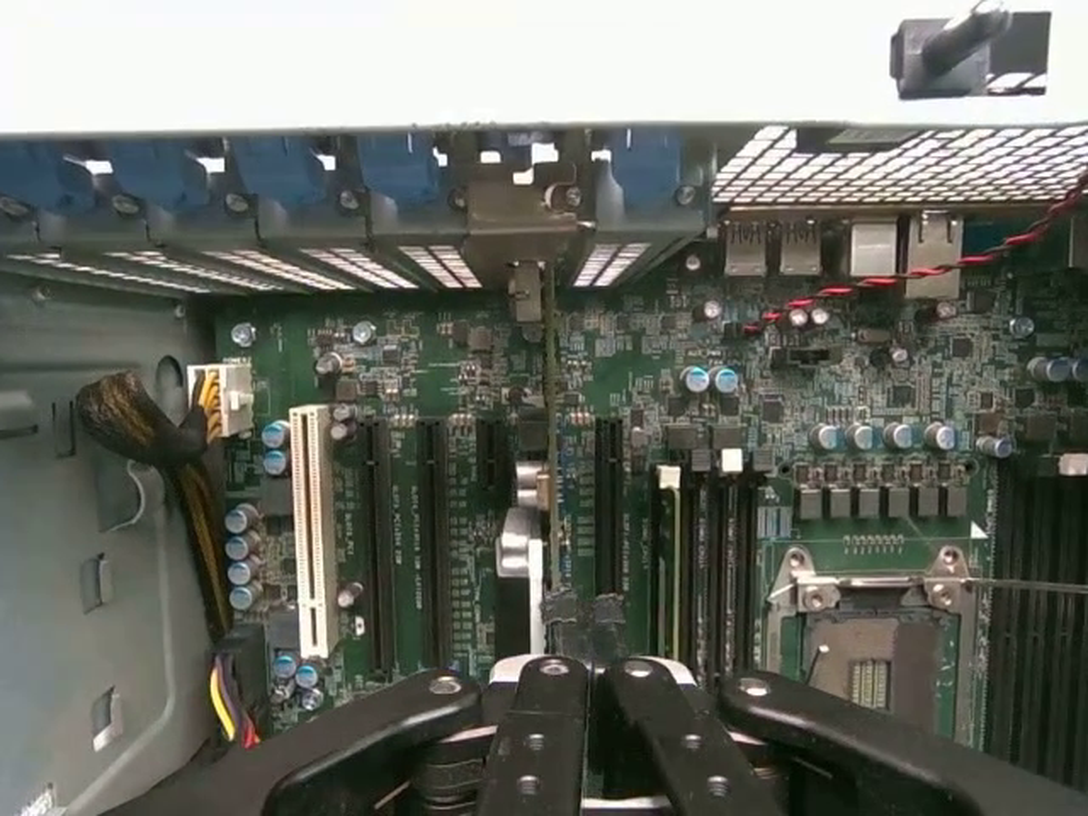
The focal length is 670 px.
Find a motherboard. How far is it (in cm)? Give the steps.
Position in the image: (719, 468)
Edges: (229, 501), (997, 490)
Span in pixels = sqrt((997 - 229)^2 + (501 - 490)^2) = 768 px
Physical span ≈ 27.4 cm
Depth = focal length * physical span / span in pixels = 670 * 27.4 / 768 = 23.9 cm
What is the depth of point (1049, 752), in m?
0.244
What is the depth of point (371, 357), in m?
0.232
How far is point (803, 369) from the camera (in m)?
0.233
